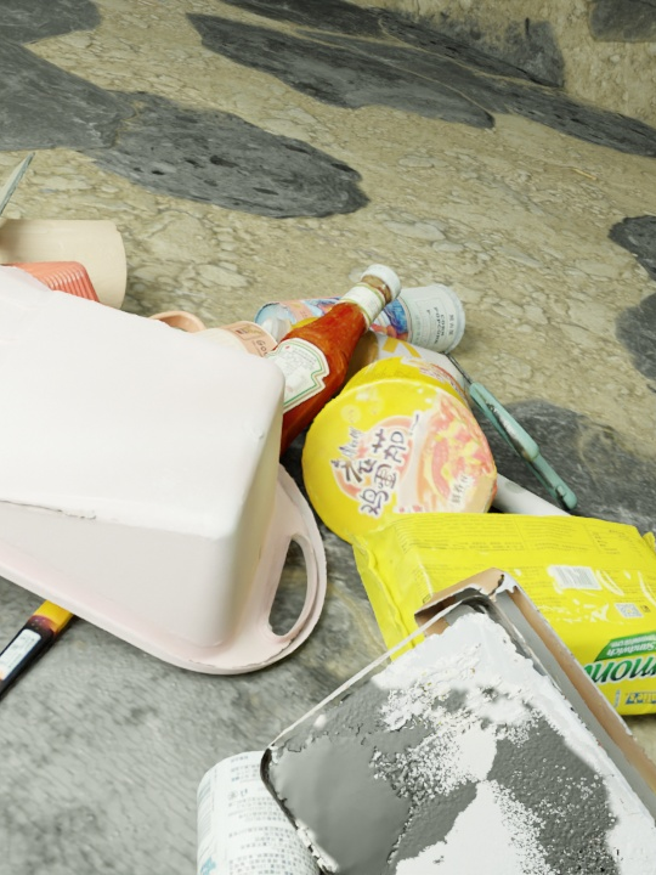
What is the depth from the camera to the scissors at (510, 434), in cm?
89.5
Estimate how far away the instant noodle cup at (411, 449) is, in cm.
84.6
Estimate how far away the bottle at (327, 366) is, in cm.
86.5
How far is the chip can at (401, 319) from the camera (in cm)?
105.8
